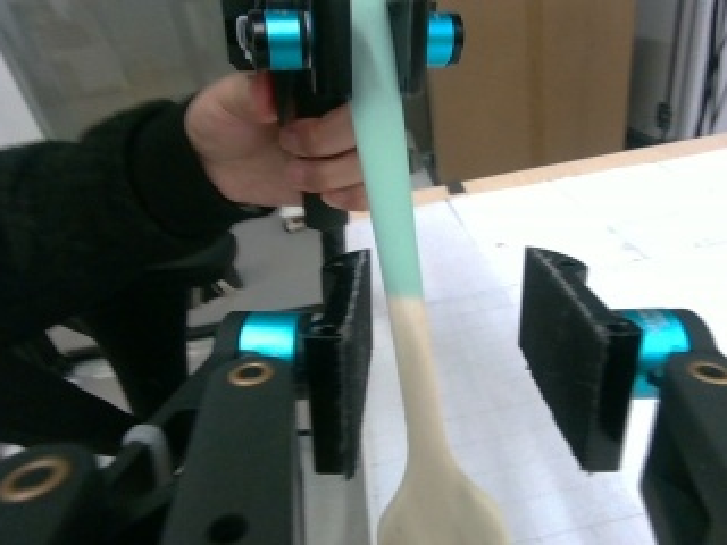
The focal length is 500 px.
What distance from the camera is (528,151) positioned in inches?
78.66

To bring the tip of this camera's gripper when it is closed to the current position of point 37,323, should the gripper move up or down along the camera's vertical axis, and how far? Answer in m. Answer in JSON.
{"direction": "down", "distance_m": 0.030}

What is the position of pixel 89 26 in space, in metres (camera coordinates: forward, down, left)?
(2.307, -1.116, 1.233)

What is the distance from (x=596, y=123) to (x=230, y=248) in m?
1.925

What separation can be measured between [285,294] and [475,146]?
38.20 inches

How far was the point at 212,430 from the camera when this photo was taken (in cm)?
6.0

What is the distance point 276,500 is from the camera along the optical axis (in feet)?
0.161

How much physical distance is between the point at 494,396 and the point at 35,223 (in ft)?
0.999

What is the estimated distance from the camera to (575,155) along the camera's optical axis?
2017 mm

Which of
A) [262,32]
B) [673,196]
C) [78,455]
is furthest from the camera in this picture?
[673,196]

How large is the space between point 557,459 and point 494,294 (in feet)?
0.534

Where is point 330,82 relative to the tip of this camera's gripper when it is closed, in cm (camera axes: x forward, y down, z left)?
(1.3, -5.4, 2.5)

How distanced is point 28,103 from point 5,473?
2.961 metres

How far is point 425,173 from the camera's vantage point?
2315 mm

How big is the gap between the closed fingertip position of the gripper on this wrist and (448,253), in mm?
357

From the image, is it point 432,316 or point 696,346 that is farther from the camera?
point 432,316

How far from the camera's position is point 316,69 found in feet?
0.423

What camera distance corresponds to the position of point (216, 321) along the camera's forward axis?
1722mm

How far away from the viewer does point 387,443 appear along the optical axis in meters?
0.282

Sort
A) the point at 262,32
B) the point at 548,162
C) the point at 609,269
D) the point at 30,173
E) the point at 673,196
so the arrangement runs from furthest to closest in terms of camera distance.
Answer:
the point at 548,162
the point at 673,196
the point at 609,269
the point at 30,173
the point at 262,32

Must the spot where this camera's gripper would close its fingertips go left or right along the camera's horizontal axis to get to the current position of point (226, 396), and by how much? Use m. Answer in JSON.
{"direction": "left", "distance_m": 0.034}

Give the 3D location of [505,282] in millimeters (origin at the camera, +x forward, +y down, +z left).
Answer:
(400, 8, -117)

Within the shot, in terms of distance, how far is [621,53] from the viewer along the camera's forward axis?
5.987ft

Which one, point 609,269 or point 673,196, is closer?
point 609,269

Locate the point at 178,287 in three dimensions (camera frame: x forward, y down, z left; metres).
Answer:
(0.444, 0.013, 0.161)

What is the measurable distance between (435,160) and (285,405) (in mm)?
2148

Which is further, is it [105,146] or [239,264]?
[239,264]
